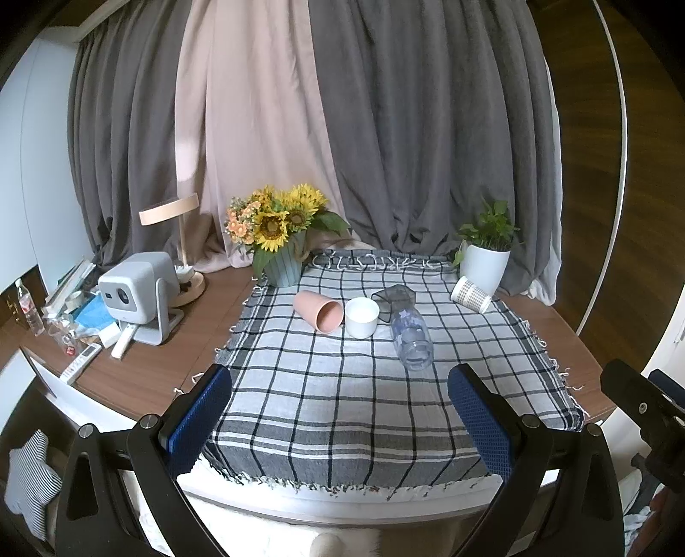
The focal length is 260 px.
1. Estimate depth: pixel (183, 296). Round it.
63cm
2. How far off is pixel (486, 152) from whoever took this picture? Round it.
56cm
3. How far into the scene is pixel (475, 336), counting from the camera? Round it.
52cm
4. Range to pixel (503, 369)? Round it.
43cm
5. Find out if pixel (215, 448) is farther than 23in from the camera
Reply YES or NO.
NO
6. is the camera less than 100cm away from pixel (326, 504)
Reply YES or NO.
YES
